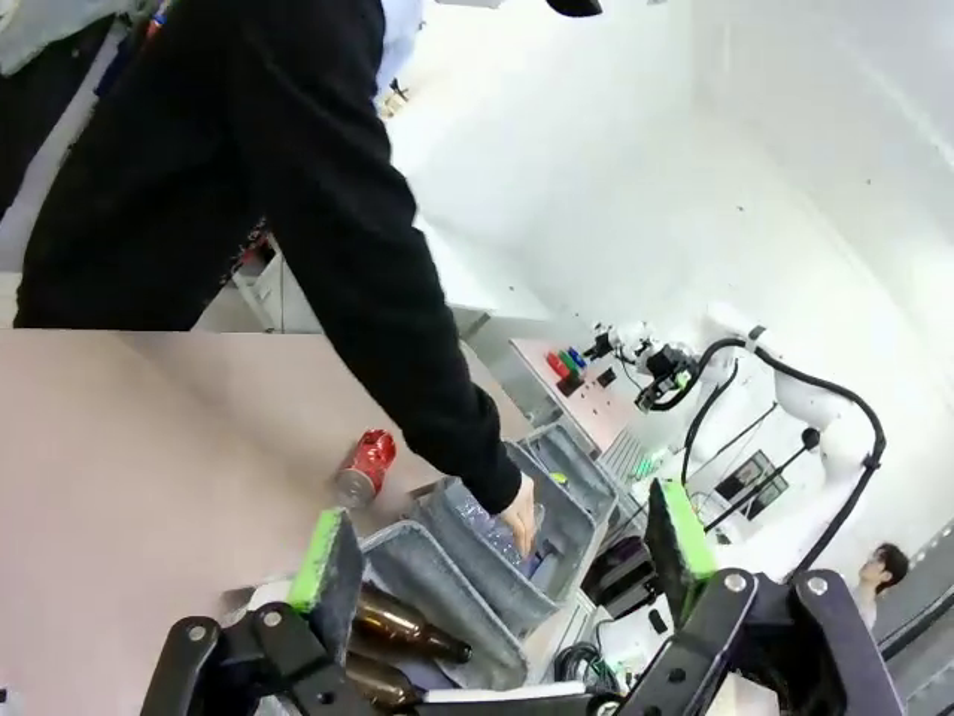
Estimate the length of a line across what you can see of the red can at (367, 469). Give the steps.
Actual size ≈ 4.6 cm
Opposite edges: (348, 459), (383, 477)
Size in pixels = √((383 − 348)² + (477 − 459)²) = 39 px
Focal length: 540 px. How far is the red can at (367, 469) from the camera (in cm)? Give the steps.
Distance = focal length × actual size ÷ size in pixels = 540 × 4.6 ÷ 39 = 63.7 cm
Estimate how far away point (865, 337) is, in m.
2.954
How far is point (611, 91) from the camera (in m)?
2.700
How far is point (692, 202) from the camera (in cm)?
331.4
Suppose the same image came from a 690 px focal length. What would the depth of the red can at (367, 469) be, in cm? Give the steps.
Distance = focal length × actual size ÷ size in pixels = 690 × 4.6 ÷ 39 = 81.4 cm
